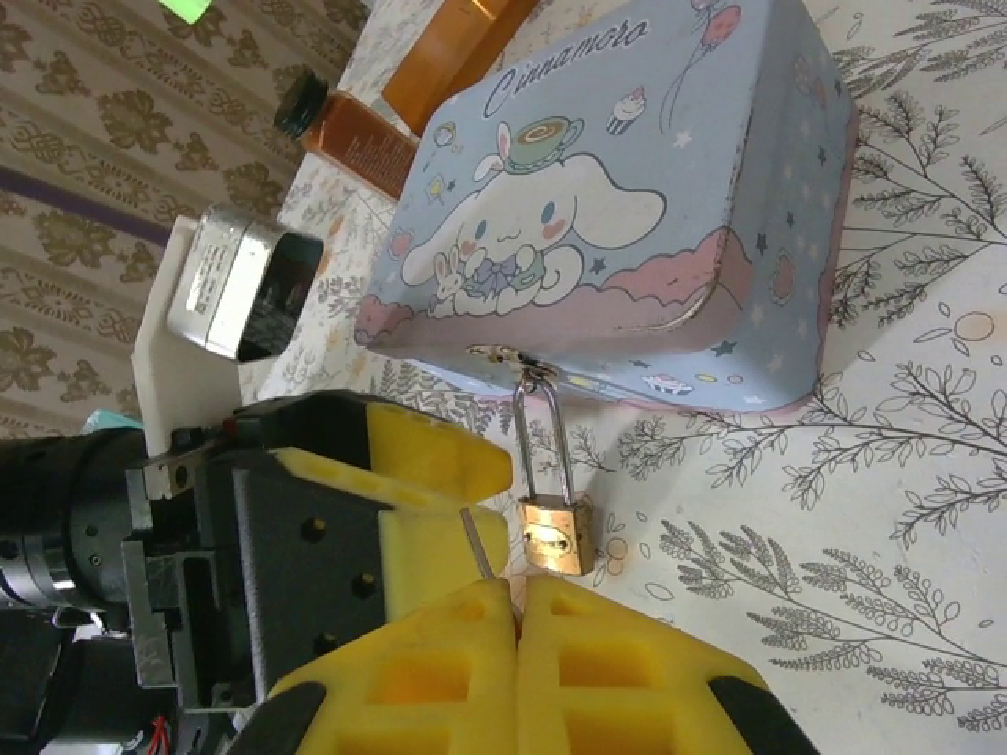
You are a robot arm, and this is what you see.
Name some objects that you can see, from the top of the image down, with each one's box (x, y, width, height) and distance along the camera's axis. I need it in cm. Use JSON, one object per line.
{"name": "orange box", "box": [382, 0, 156, 135], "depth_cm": 45.8}
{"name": "brown bottle", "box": [274, 71, 143, 130], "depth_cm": 38.6}
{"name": "brass padlock", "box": [513, 368, 82, 208], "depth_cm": 22.5}

